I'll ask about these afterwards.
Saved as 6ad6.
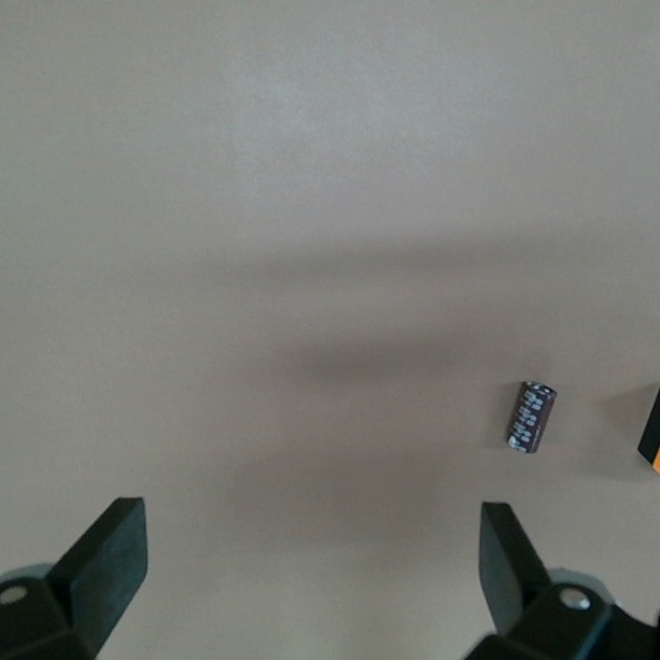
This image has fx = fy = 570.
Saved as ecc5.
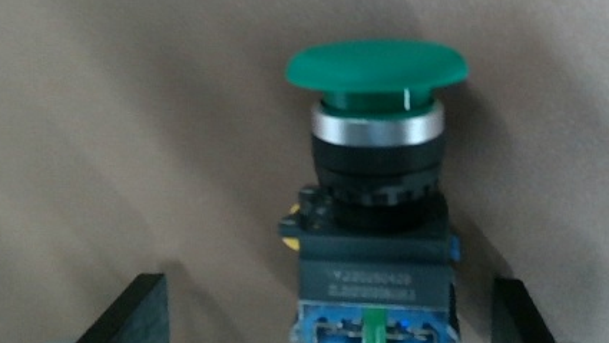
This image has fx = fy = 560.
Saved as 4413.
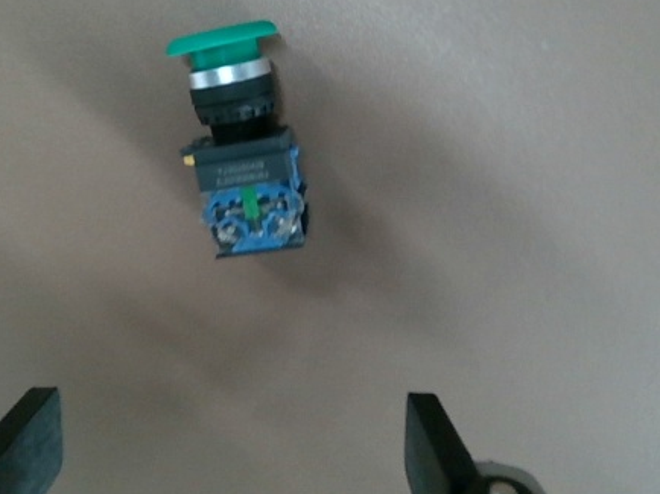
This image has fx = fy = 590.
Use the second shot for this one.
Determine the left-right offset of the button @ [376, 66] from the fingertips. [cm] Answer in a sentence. Taken left-right from the claw, the button @ [376, 66] is located 1.1 cm to the right.
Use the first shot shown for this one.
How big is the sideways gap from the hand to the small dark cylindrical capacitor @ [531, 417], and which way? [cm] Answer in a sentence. The sideways correction needed to align the end effector with the small dark cylindrical capacitor @ [531, 417] is 17.5 cm to the right.
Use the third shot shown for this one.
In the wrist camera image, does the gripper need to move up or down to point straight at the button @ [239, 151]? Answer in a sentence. In my own camera frame, to point at the button @ [239, 151] I have to go up.
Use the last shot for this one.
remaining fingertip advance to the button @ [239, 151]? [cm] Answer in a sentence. For the fingertips to be even with the button @ [239, 151], the arm must advance 4.2 cm.
